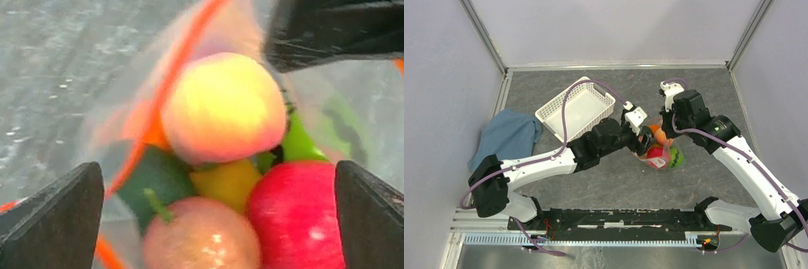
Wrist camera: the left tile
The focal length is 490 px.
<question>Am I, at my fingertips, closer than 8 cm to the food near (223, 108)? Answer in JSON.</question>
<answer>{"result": false}</answer>
